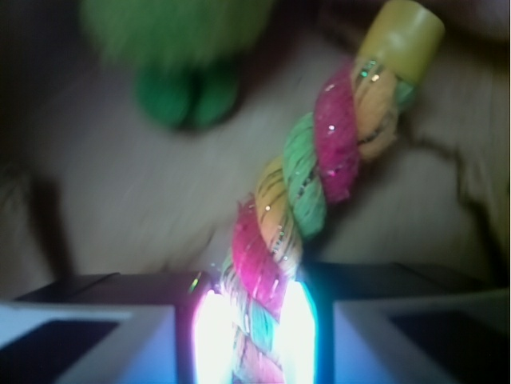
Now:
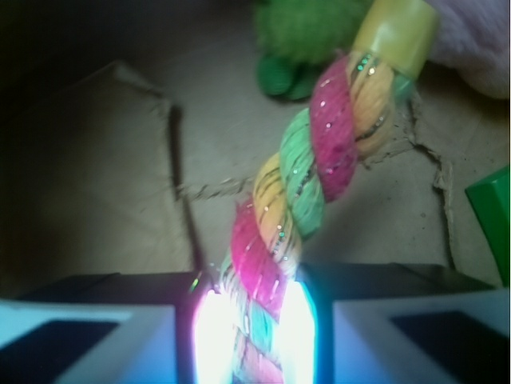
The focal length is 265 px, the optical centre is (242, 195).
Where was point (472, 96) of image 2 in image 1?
[473, 59]
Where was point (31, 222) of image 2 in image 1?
out of view
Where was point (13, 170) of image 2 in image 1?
out of view
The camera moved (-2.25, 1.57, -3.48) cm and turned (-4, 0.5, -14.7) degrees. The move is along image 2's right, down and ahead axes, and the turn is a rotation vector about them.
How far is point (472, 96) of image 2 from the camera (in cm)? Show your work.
Same point in image 1: (473, 59)
Lens distortion: too large to triangulate
Estimated depth ≈ 9.7 cm
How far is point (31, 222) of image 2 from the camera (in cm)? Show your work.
Same point in image 1: out of view, so can't triangulate
Estimated depth ≈ 11.8 cm
